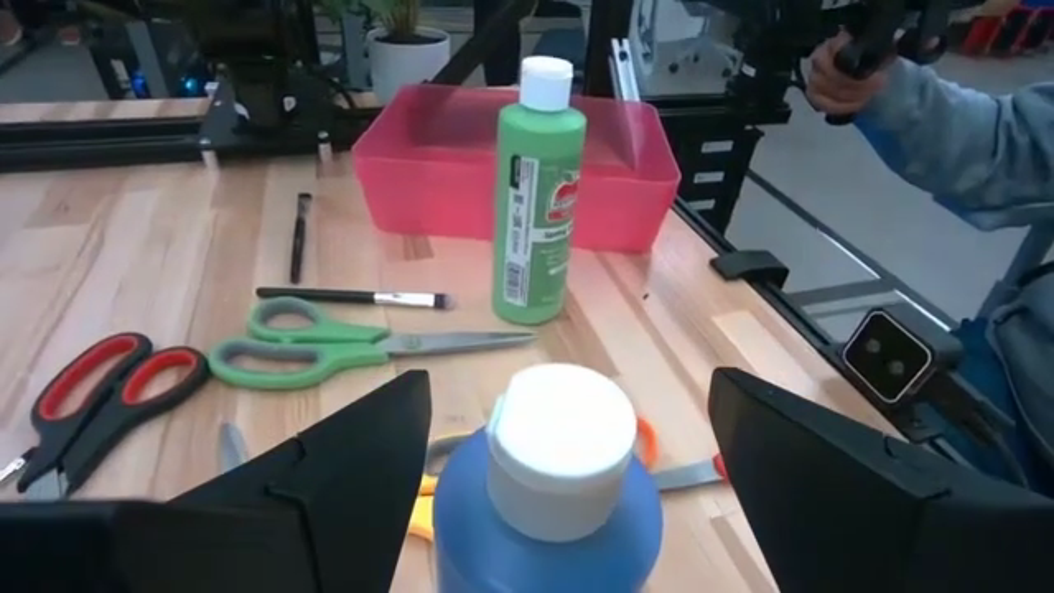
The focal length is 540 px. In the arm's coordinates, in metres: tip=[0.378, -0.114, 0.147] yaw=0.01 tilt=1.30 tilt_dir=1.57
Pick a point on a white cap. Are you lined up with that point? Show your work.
White cap: pixel (565, 432)
Going straight down, the gripper lands at: (580, 395)
Offset right in the picture ≈ -0.004 m
Offset up in the picture ≈ -0.011 m
Picture right, in the arm's axes = (cos(yaw), sin(yaw)) = (cos(0.01), sin(0.01)) = (1.000, 0.010)
Picture up, in the arm's axes = (-sin(yaw), cos(yaw)) = (-0.010, 1.000)
Move = offset right × picture right + offset up × picture up = -0.004 × (1.000, 0.010) + (-0.011) × (-0.010, 1.000) = (-0.004, -0.011) m
New position = tip + move = (0.378, -0.114) + (-0.004, -0.011) = (0.374, -0.125) m
Length of the move = √((-0.004)² + (-0.011)²) = 0.012 m
Lined up (within 0.02 m)? 0.012 < 0.02, so yes
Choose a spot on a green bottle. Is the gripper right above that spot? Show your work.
Green bottle: pixel (540, 196)
Going straight down, the gripper lands at: (580, 395)
Offset right in the picture ≈ -0.002 m
Offset up in the picture ≈ 0.208 m
Picture right, in the arm's axes = (cos(yaw), sin(yaw)) = (cos(0.01), sin(0.01)) = (1.000, 0.010)
Picture up, in the arm's axes = (-sin(yaw), cos(yaw)) = (-0.010, 1.000)
Move = offset right × picture right + offset up × picture up = -0.002 × (1.000, 0.010) + 0.208 × (-0.010, 1.000) = (-0.004, 0.208) m
New position = tip + move = (0.378, -0.114) + (-0.004, 0.208) = (0.374, 0.094) m
Length of the move = √((-0.004)² + 0.208²) = 0.208 m
Lined up (within 0.02 m)? 0.208 ≥ 0.02, so no
